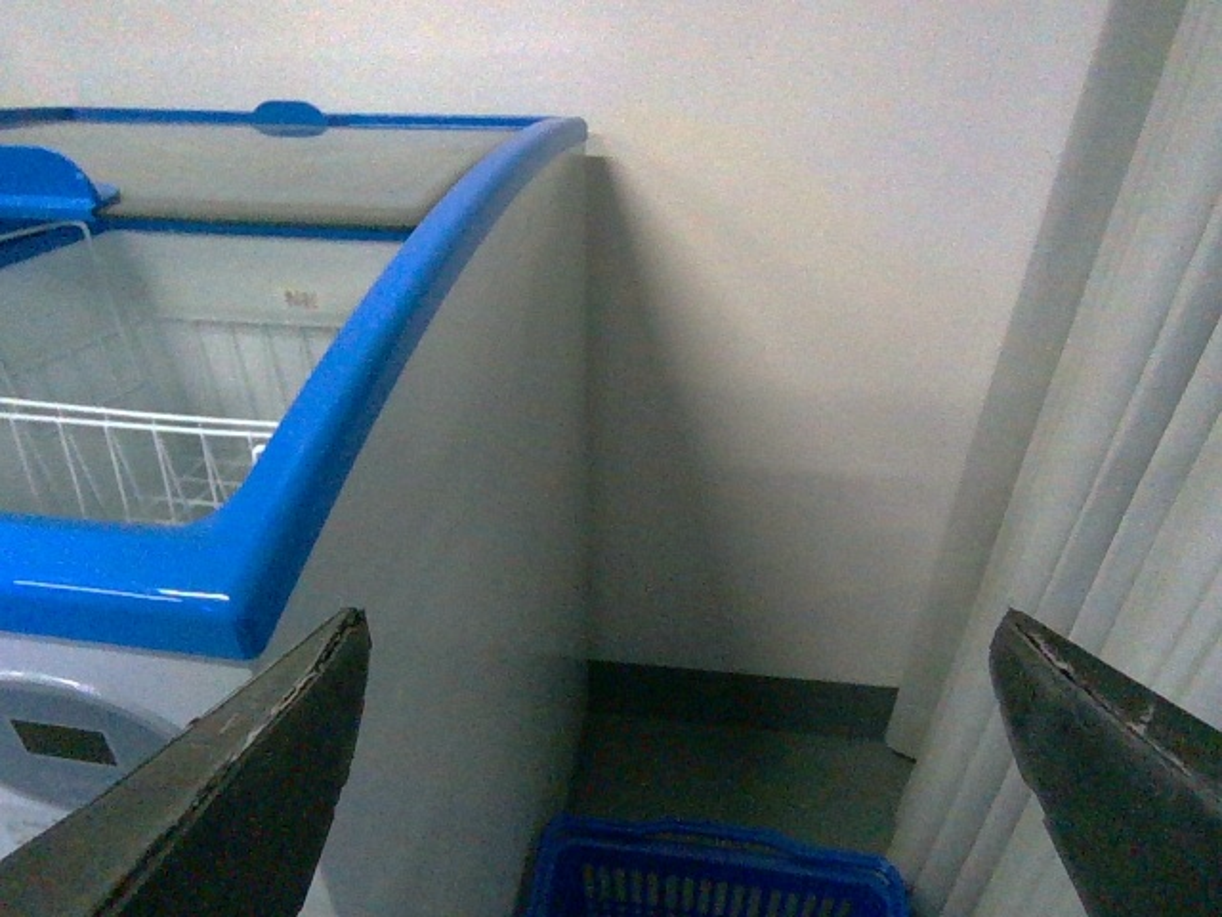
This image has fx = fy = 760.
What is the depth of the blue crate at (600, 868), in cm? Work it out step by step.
Actual size: about 33.4 cm
Edge pixels: (537, 866), (892, 866)
Size in the image = 892 - 537 = 355 px
Distance from the camera = focal length * actual size / size in the image = 760 * 33.4 / 355 = 71.5 cm
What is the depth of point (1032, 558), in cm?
56.4
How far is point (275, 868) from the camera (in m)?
0.079
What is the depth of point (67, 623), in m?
0.233
